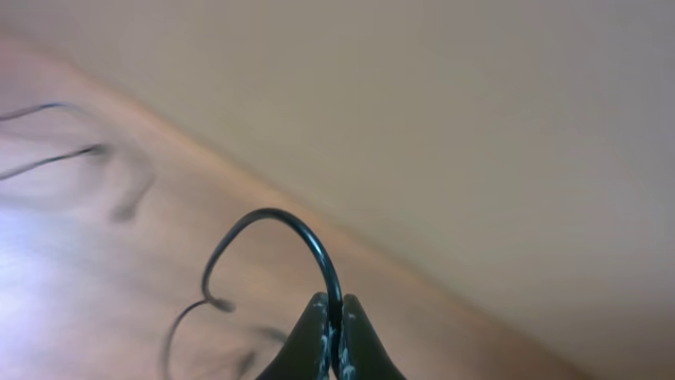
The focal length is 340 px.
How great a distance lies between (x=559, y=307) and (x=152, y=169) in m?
0.726

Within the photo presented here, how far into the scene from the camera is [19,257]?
1.214 ft

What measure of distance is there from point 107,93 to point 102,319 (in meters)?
0.336

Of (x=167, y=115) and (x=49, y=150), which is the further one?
(x=167, y=115)

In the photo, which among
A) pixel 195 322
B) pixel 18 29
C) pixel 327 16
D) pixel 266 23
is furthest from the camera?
pixel 18 29

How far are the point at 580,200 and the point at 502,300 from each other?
276 mm

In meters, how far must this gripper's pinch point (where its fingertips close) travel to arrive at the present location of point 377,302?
0.517

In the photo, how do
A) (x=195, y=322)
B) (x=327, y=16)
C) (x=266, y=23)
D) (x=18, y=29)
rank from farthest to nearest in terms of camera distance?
(x=18, y=29), (x=195, y=322), (x=266, y=23), (x=327, y=16)

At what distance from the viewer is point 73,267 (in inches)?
15.33

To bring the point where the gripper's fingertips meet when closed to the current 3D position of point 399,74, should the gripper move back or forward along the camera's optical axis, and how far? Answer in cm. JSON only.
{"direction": "forward", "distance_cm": 29.1}

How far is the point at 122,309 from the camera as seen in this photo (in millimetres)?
392

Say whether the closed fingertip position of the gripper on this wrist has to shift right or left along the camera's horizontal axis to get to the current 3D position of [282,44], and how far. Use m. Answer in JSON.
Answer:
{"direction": "left", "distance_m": 0.064}

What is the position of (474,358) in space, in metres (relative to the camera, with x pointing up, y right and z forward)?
(-0.311, 0.253, 0.632)

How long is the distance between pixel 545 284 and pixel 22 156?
791 millimetres

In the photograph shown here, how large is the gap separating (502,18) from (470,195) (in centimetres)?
23.9

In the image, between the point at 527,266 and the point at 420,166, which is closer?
the point at 420,166

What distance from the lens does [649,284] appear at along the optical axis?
0.518 metres

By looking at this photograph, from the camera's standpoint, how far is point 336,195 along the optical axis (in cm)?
55.4

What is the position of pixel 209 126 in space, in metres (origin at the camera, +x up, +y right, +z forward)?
(0.098, -0.195, 0.516)

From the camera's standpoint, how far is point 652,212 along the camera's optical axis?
1.399 ft

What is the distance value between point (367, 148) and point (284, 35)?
178mm

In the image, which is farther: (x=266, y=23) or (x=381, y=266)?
(x=381, y=266)

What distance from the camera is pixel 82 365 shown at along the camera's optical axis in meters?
0.350

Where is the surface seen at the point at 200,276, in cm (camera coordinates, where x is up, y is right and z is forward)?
(-11.4, -18.5, 45.9)

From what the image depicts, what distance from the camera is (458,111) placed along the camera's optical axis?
0.399 metres

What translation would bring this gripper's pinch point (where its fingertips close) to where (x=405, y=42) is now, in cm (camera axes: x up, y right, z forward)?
(19.0, 7.2, 26.4)

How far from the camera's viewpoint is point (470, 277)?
2.019 ft
